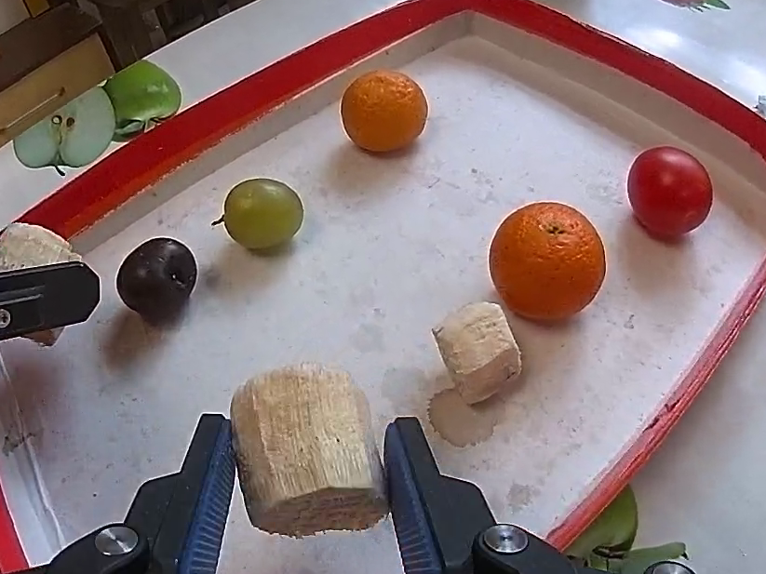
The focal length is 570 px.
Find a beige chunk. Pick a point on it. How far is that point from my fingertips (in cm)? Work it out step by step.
Where the fingertips would meet: pixel (310, 442), depth ≈ 12.9 cm
Beige chunk: pixel (302, 426), depth ≈ 10.8 cm
Ahead = object depth − fingertip depth = 10.8 − 12.9 = -2.1 cm
Right of the fingertips ≈ -0.2 cm
Down from the fingertips ≈ -0.9 cm
Straight-line distance = √(ahead² + right² + down²) = √((-2.1)² + (-0.2)² + (-0.9)²) = 2.3 cm
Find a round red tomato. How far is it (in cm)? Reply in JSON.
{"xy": [670, 192], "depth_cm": 16.4}
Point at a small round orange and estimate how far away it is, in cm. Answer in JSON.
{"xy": [546, 259], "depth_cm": 15.2}
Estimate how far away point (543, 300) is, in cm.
15.6
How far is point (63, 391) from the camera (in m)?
0.189
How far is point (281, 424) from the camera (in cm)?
10.9
